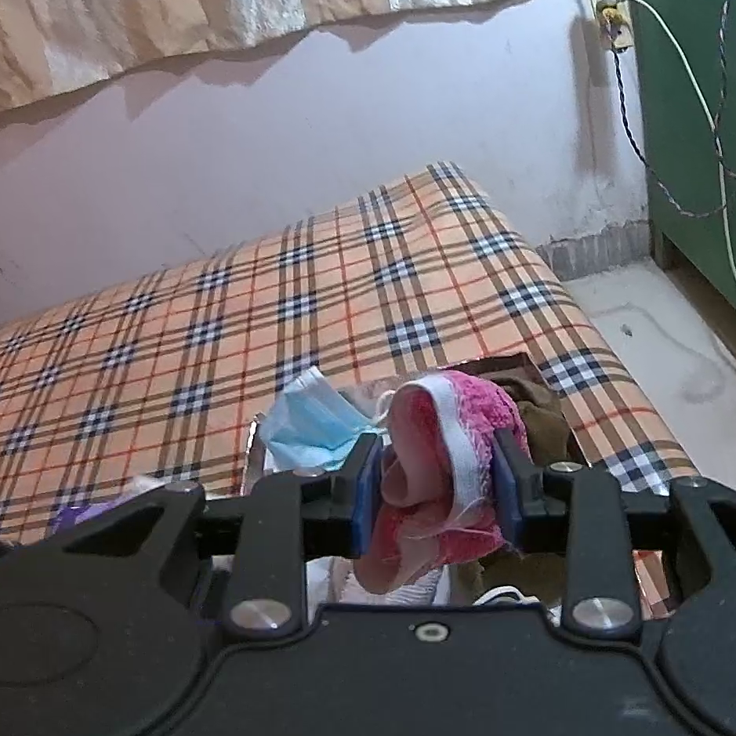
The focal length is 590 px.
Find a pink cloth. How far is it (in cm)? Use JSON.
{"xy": [434, 517], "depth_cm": 11.8}
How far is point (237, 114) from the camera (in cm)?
96.5
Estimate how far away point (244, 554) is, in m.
0.07
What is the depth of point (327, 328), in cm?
48.6
